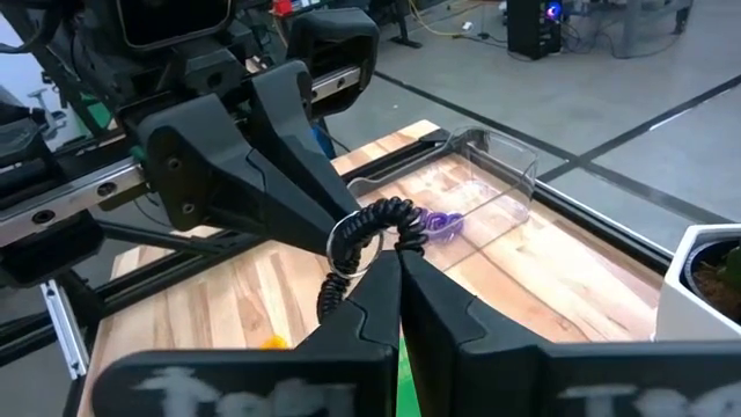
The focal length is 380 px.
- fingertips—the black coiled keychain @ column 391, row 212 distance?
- approx 20 mm
